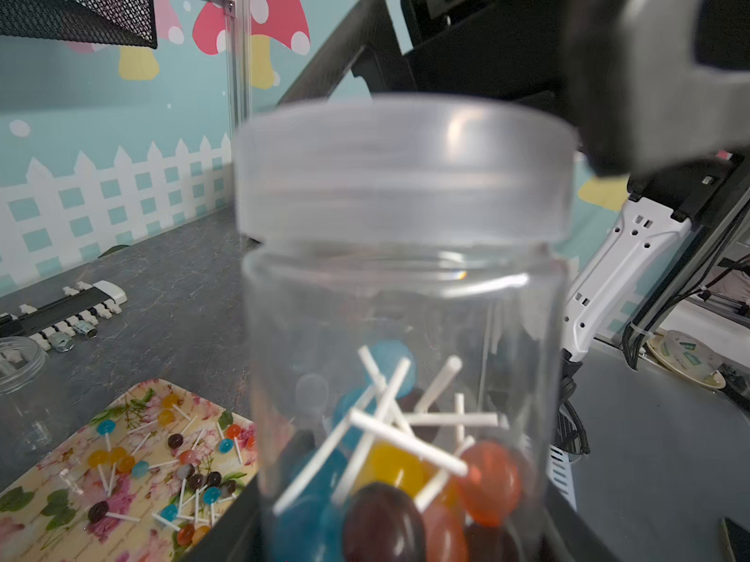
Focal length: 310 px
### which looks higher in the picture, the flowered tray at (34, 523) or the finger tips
the finger tips

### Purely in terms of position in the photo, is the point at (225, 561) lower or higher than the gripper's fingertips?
lower

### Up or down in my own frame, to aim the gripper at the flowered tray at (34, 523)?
down

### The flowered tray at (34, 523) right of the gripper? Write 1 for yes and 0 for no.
0

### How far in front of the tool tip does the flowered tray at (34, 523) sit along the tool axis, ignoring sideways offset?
about 9.4 centimetres

